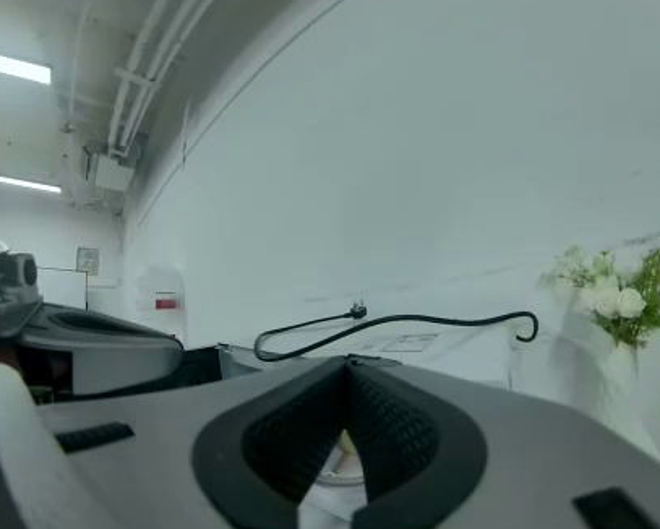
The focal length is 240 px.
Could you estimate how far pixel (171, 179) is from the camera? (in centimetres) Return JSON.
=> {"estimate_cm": 188.1}
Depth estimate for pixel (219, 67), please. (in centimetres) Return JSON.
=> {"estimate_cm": 144.1}
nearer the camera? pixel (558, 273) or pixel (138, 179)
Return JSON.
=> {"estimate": "pixel (558, 273)"}
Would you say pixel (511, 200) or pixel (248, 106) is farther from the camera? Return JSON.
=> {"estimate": "pixel (248, 106)"}
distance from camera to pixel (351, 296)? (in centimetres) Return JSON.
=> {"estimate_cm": 66.0}
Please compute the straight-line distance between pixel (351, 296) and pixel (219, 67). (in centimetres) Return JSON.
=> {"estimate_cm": 198.1}
